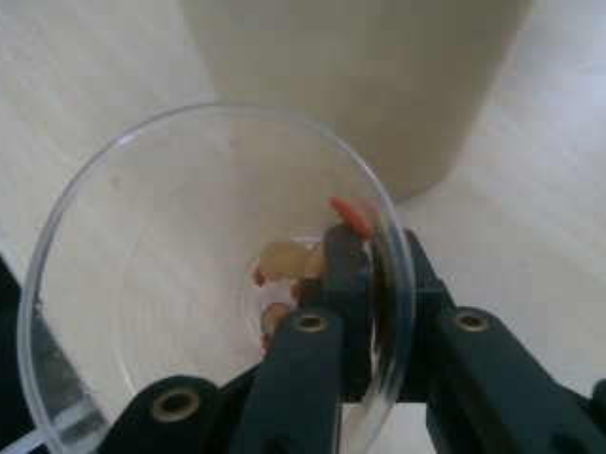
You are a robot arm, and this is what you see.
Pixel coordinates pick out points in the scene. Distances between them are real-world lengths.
The segment joining the spot at pixel column 411, row 294 and the spot at pixel column 572, row 379 has a length of 13.0 cm.
The segment joining the spot at pixel column 313, row 19 and the spot at pixel column 42, row 218 has a length of 16.9 cm.
The segment joining the spot at pixel column 133, row 86 and the spot at pixel column 364, row 87 has a length of 17.2 cm.
The photo places the spot at pixel column 12, row 87 at a depth of 25.6 cm.
